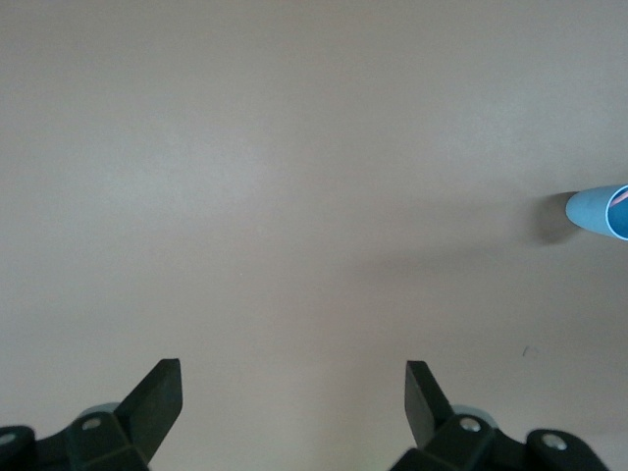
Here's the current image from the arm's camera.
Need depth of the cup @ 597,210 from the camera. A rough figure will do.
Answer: Roughly 54 centimetres.
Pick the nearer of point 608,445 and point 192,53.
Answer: Point 192,53, I think.
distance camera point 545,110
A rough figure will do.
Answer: Roughly 59 centimetres.
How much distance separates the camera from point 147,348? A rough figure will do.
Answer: 65 centimetres or so.
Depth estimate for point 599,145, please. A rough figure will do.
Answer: Somewhere near 60 centimetres.
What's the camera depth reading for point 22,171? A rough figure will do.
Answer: Point 22,171 sits about 60 centimetres away.
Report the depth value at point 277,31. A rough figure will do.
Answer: Its depth is about 58 centimetres.
